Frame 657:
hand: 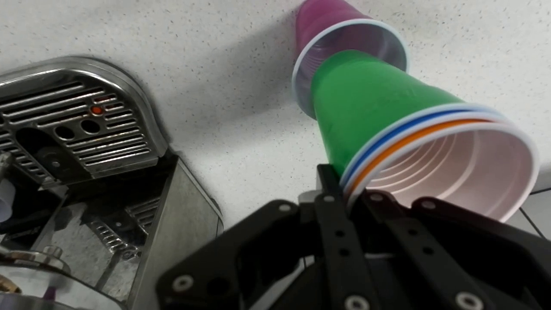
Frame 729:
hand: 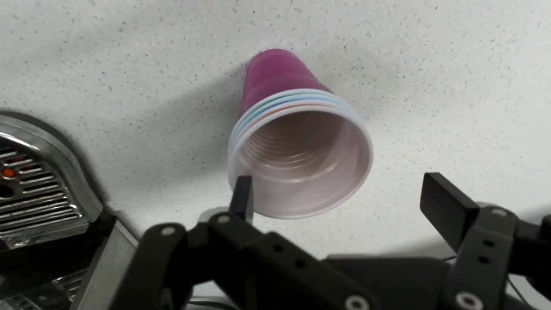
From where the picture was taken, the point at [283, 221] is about 42.7 cm away.
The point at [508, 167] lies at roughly 41.6 cm from the camera.
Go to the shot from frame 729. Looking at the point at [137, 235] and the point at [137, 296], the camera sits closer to the point at [137, 296].
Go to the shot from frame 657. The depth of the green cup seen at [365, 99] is 15.8 cm.
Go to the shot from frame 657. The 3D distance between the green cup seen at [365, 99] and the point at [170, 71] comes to 26.8 cm.
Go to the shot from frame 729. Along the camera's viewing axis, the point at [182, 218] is 40.6 cm out.
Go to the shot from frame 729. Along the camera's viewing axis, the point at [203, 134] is 33.3 cm out.
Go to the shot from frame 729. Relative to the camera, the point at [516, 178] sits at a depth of 43.4 cm.
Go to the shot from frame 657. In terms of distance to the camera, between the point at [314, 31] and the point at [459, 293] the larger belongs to the point at [314, 31].
